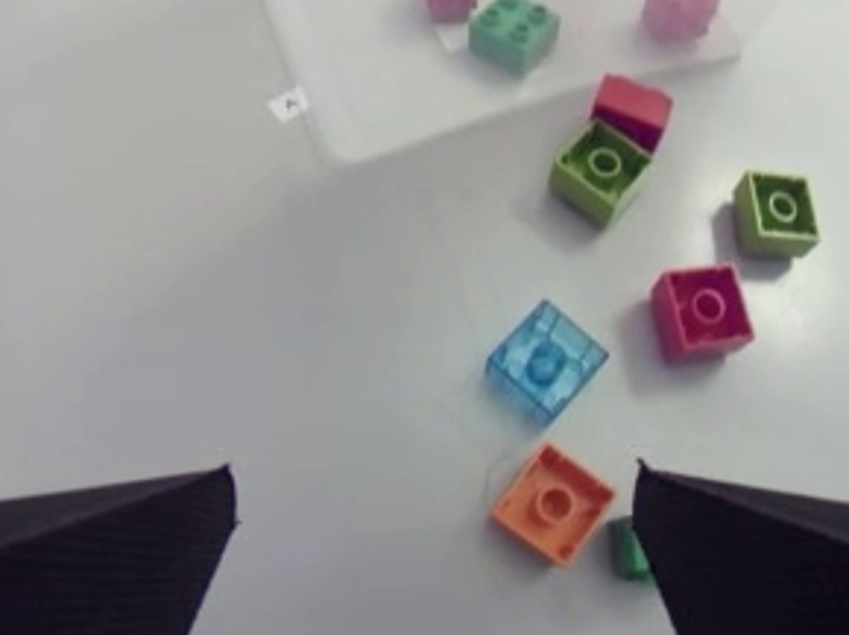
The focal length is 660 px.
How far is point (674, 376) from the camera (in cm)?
25.0
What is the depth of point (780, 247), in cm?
25.5
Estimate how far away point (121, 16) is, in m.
0.33
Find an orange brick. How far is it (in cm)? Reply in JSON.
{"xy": [551, 501], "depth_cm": 22.0}
